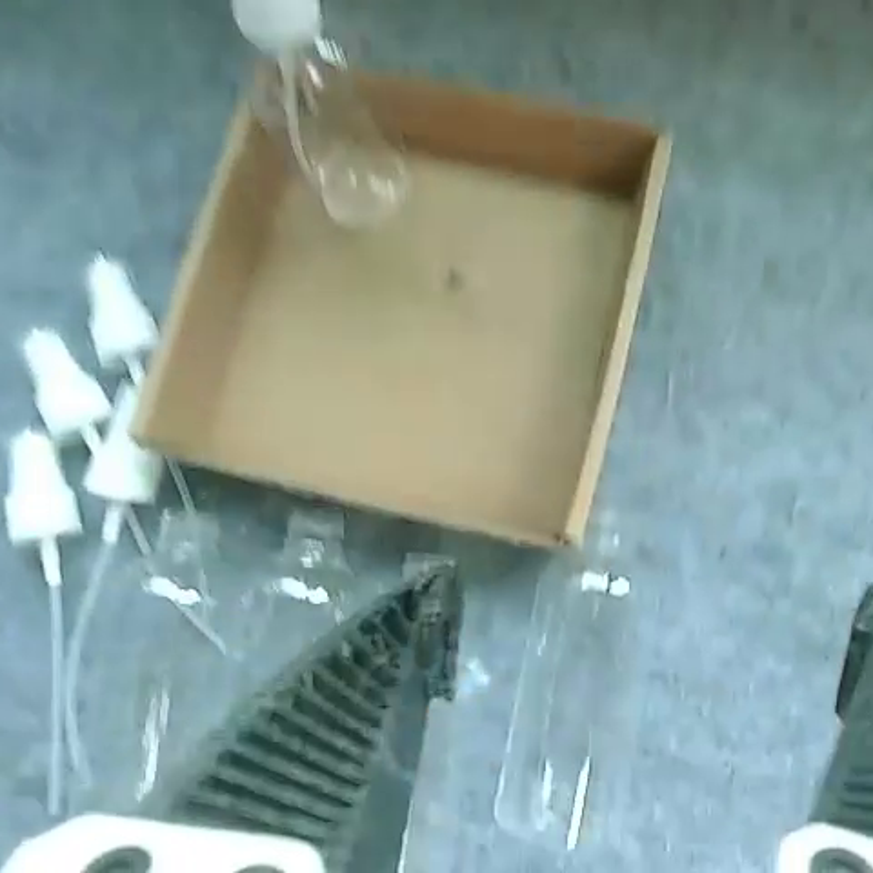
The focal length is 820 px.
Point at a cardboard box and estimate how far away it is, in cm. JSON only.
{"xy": [426, 364], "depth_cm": 30.9}
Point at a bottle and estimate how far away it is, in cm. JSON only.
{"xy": [308, 100], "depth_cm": 24.8}
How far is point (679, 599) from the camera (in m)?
0.29
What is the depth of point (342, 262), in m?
0.32
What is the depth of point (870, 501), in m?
0.29
